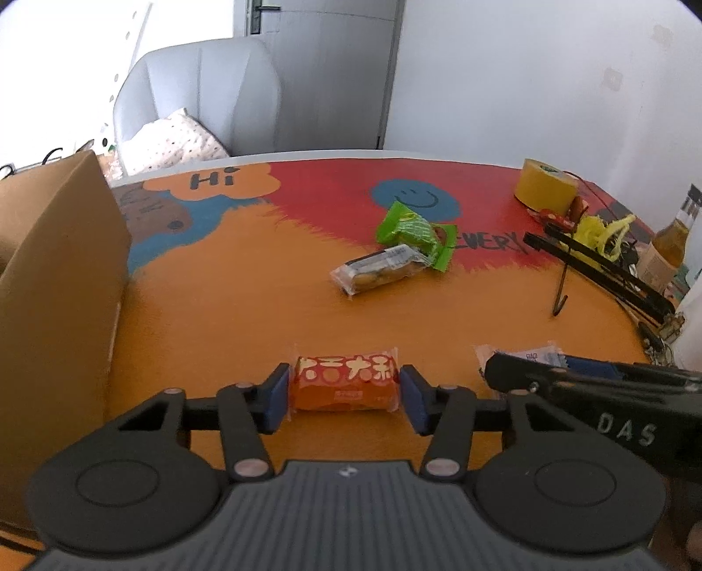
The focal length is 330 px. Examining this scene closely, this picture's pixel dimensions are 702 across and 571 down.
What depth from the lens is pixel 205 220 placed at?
0.862ft

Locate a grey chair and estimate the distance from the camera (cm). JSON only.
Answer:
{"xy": [198, 97], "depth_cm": 70.9}

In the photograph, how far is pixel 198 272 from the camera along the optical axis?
0.217 m

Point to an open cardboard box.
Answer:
(53, 281)

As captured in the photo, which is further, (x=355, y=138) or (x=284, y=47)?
(x=355, y=138)

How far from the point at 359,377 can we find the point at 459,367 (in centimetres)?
7.5

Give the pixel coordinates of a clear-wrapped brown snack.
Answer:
(380, 269)

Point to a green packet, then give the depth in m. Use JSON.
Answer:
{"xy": [415, 233], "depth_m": 0.233}

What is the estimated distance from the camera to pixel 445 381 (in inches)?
6.84

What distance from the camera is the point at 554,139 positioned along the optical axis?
67.2cm

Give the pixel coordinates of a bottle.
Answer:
(667, 246)

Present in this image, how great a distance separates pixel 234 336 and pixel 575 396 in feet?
0.567

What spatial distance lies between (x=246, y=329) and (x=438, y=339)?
0.383ft

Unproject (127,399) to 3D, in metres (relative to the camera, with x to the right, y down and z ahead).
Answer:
(-0.120, 0.057, 0.143)

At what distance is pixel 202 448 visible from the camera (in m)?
0.132

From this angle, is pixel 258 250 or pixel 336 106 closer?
pixel 258 250

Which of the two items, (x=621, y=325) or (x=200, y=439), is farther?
(x=621, y=325)

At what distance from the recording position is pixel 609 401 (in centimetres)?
7.6

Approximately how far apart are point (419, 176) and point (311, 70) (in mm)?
1508

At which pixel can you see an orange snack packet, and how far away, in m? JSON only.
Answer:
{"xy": [345, 383], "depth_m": 0.136}

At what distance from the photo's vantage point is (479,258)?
0.854ft

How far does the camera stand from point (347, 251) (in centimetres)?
24.8

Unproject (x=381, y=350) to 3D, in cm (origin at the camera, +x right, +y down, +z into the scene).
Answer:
(2.0, 3.2, 18.6)
